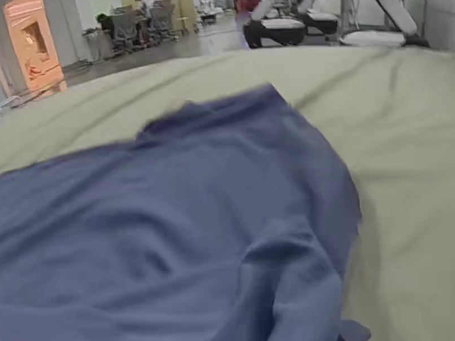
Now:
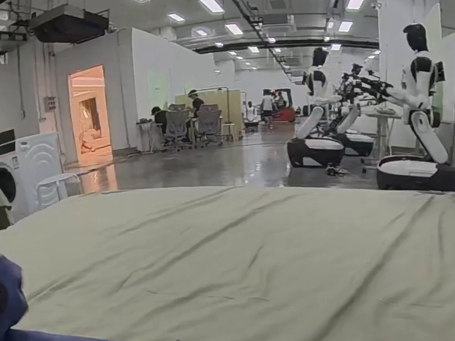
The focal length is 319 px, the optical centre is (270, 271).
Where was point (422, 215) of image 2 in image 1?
[374, 61]
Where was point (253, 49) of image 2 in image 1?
out of view
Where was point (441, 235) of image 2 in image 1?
[396, 75]
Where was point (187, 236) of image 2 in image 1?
[106, 108]
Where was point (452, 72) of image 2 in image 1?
out of view
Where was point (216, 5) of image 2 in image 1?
out of view
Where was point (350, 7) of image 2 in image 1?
out of view
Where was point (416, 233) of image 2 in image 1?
[366, 73]
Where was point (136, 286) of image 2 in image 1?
[41, 163]
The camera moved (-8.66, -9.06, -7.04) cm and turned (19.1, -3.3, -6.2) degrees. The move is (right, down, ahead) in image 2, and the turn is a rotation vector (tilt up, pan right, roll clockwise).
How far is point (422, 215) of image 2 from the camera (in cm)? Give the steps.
Match in image 1: (374, 61)
Lens distortion: too large to triangulate
Depth by eye ≈ 84.9 cm
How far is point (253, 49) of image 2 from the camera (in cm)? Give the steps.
Match in image 1: out of view, so can't triangulate
Depth by eye ≈ 687.3 cm
